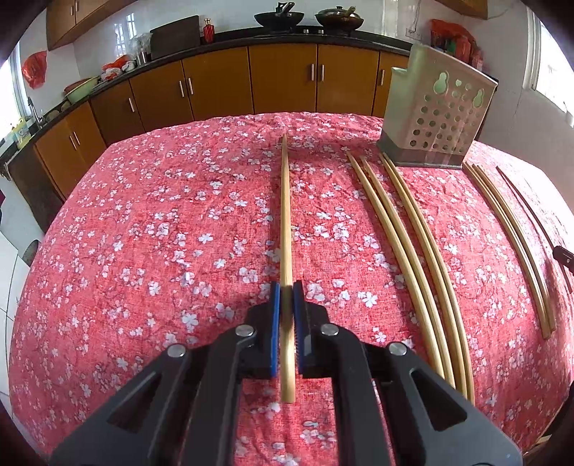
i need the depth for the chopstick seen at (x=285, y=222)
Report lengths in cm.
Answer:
15.9cm.
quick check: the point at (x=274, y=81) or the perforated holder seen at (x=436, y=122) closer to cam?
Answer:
The perforated holder seen at (x=436, y=122).
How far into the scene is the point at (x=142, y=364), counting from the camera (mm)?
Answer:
100mm.
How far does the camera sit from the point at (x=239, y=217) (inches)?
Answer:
6.9in.
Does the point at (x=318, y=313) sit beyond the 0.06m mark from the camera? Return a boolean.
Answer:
True
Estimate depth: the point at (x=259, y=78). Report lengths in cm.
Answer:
102.1cm.
